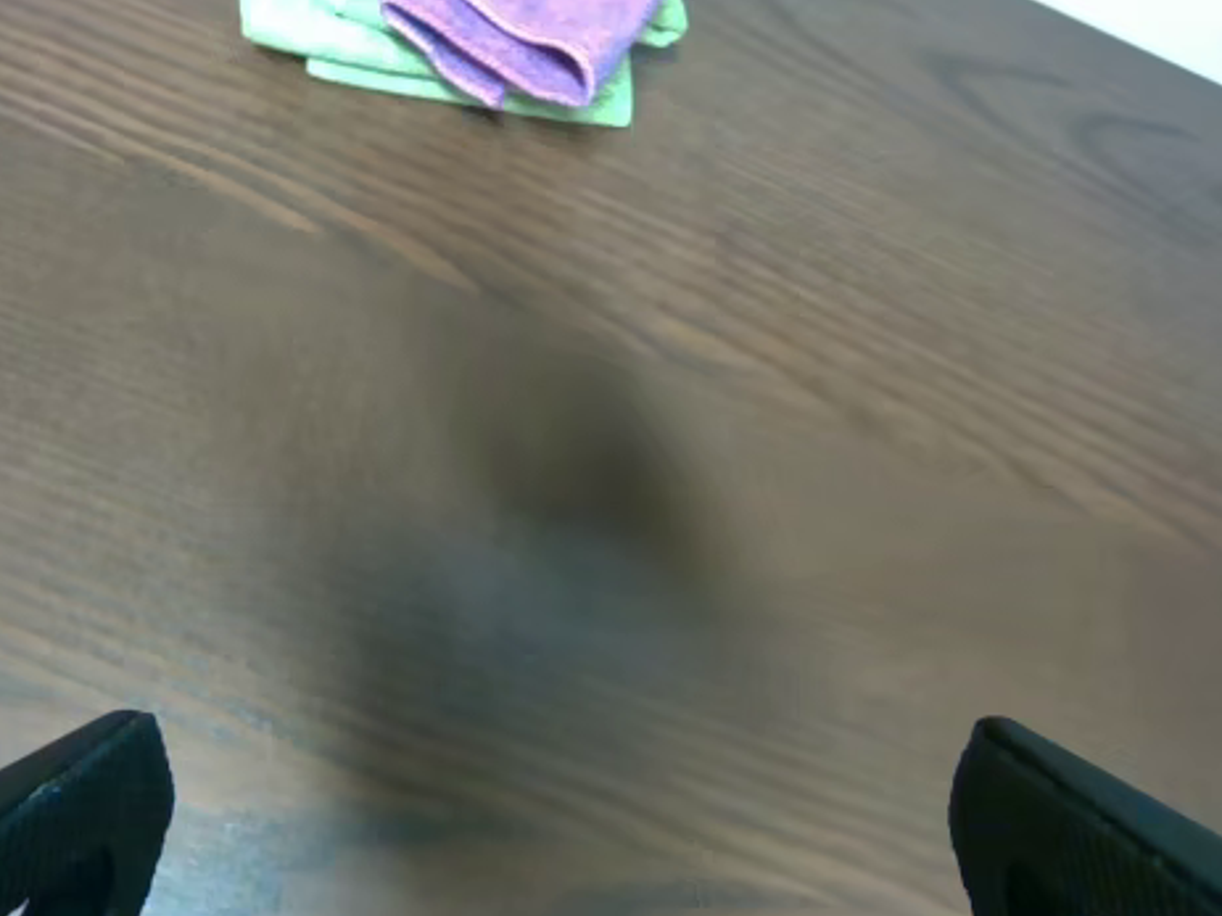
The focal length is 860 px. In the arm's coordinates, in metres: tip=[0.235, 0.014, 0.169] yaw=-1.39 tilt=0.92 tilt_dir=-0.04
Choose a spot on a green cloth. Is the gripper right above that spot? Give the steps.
Green cloth: at (310, 17)
Going straight down, the gripper lands at: (376, 812)
Gap right in the picture ~ -0.056 m
Gap up in the picture ~ 0.284 m
Picture right, in the arm's axes = (cos(yaw), sin(yaw)) = (cos(-1.39), sin(-1.39)) = (0.180, -0.984)
Picture up, in the arm's axes = (-sin(yaw), cos(yaw)) = (0.984, 0.180)
Move = gap right * picture right + gap up * picture up = -0.056 * (0.180, -0.984) + 0.284 * (0.984, 0.180) = (0.269, 0.106) m
New position = tip + move = (0.235, 0.014) + (0.269, 0.106) = (0.504, 0.120) m
Length of the move = sqrt(0.269**2 + 0.106**2) = 0.289 m
Lined up (within 0.02 m)? 0.289 >= 0.02, so no
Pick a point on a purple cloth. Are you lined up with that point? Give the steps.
Purple cloth: at (531, 35)
Going straight down, the gripper lands at: (376, 812)
Gap right in the picture ~ 0.025 m
Gap up in the picture ~ 0.260 m
Picture right, in the arm's axes = (cos(yaw), sin(yaw)) = (cos(-1.39), sin(-1.39)) = (0.180, -0.984)
Picture up, in the arm's axes = (-sin(yaw), cos(yaw)) = (0.984, 0.180)
Move = gap right * picture right + gap up * picture up = 0.025 * (0.180, -0.984) + 0.260 * (0.984, 0.180) = (0.260, 0.022) m
New position = tip + move = (0.235, 0.014) + (0.260, 0.022) = (0.495, 0.036) m
Length of the move = sqrt(0.260**2 + 0.022**2) = 0.261 m
Lined up (within 0.02 m)? 0.261 >= 0.02, so no
